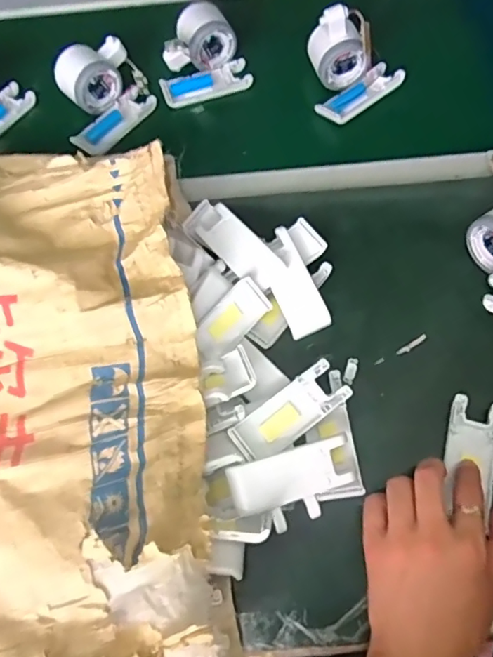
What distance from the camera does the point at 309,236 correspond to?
50.5cm

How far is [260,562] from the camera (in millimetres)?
412

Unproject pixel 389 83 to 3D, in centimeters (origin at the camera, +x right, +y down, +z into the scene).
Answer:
(16.5, -28.2, 60.8)

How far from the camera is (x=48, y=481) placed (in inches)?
15.94

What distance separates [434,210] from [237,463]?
31.3 cm

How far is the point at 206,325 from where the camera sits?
46.3cm

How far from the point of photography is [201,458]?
1.286 ft

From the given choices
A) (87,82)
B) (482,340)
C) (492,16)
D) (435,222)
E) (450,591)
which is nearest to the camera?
(450,591)

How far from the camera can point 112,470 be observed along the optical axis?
39.6cm

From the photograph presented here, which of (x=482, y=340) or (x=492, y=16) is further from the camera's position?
(x=492, y=16)

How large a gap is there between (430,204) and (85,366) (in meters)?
0.360

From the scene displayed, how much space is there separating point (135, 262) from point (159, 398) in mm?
121

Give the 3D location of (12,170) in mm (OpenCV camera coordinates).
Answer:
(-229, -155, 516)

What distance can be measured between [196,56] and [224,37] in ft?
0.149

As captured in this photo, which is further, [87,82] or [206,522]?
[87,82]

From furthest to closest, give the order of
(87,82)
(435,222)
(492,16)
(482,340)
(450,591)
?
1. (492,16)
2. (87,82)
3. (435,222)
4. (482,340)
5. (450,591)

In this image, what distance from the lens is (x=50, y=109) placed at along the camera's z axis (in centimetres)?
65.6

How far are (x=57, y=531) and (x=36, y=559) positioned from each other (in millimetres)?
23

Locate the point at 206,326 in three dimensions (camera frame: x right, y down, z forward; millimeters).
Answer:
(-35, -2, 463)

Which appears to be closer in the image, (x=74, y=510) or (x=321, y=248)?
(x=74, y=510)

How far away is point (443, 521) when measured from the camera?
0.368m

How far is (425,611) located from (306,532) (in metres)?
0.104

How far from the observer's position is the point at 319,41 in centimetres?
59.8
